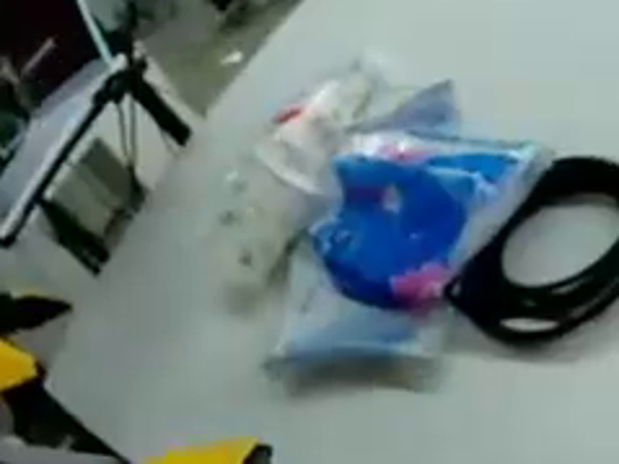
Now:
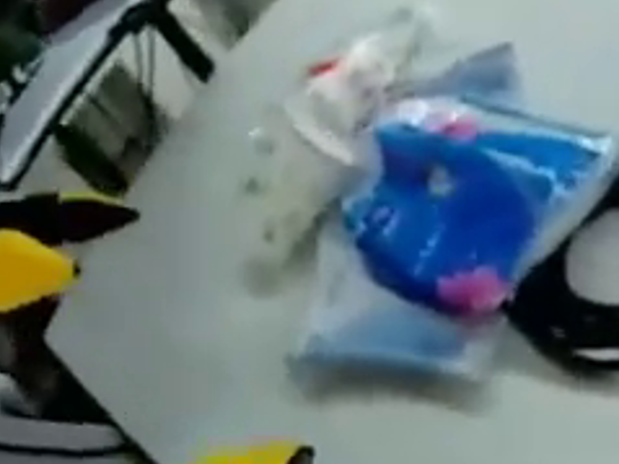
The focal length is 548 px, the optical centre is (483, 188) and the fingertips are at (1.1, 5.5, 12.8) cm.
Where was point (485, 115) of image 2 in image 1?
[429, 143]
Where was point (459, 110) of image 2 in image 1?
[406, 140]
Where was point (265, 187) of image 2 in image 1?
[240, 218]
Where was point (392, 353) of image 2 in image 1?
[357, 345]
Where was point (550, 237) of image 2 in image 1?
[482, 232]
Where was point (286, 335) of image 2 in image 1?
[264, 345]
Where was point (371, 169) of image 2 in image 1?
[333, 197]
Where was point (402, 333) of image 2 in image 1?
[366, 329]
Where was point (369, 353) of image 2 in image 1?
[338, 348]
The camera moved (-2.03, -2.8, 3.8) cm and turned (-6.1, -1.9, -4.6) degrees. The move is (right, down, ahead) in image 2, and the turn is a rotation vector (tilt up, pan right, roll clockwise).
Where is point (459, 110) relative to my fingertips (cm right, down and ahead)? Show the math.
Same point in image 1: (406, 140)
Lens distortion: small
Without the rotation = (406, 140) rotated by (6.1, 1.9, 4.6) degrees = (430, 75)
Shift in y = 75 - 110 = -35 px
Pixels from centre = 75 - 188 = -113 px
Depth = (focal length * move down - pixels from centre * move ahead) / shift = (548 * (-2.8) - (-113) * 3.8) / (-35) = (-1534.4 - (-429.4)) / (-35) = -1105 / (-35) = 31.6 cm
Right of the camera = (x - centre x) * depth / focal length = (459 - 483) * 31.6 / 548 = -1.4 cm
Down from the camera = (y - centre y) * depth / focal length = (110 - 188) * 31.6 / 548 = -4.5 cm
From the fingertips = (right, down, depth) - fingertips = (-1.4, -4.5, 31.6) - (1.1, 5.5, 12.8) = (-2.5, -10.0, 18.8) cm
Between the fingers? no
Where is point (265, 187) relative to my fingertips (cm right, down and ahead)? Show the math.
Same point in image 1: (240, 218)
Lens distortion: large, but it mostly cancels out here
Without the rotation = (240, 218) rotated by (6.1, 1.9, 4.6) degrees = (262, 141)
Shift in y = 141 - 187 = -46 px
Pixels from centre = 141 - 188 = -47 px
Depth = (focal length * move down - pixels from centre * move ahead) / shift = (548 * (-2.8) - (-47) * 3.8) / (-46) = (-1534.4 - (-178.6)) / (-46) = -1355.8 / (-46) = 29.5 cm
Right of the camera ≈ -12.4 cm
Down from the camera ≈ -0.1 cm
From the fingertips = (right, down, depth) - fingertips = (-12.4, -0.1, 29.5) - (1.1, 5.5, 12.8) = (-13.5, -5.6, 16.7) cm
Between the fingers? no
